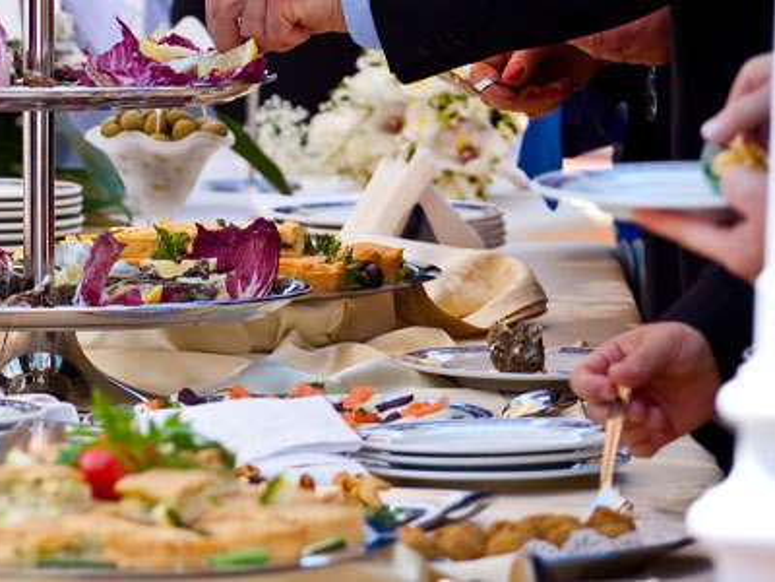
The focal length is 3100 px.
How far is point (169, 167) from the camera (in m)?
3.894
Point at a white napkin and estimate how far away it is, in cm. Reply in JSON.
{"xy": [268, 425], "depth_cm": 246.8}
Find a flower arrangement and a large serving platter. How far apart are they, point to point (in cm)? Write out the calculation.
Flower arrangement: pixel (392, 130), depth ~ 445.1 cm
Large serving platter: pixel (45, 313), depth ~ 266.3 cm
Gap across the image ~ 57.6 cm
Depth gap = 445.1 - 266.3 = 178.8 cm
Total distance = sqrt(gap across the image**2 + depth gap**2) = sqrt(57.6**2 + 178.8**2) = 187.8 cm
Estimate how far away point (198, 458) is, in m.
2.038
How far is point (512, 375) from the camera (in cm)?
287.5
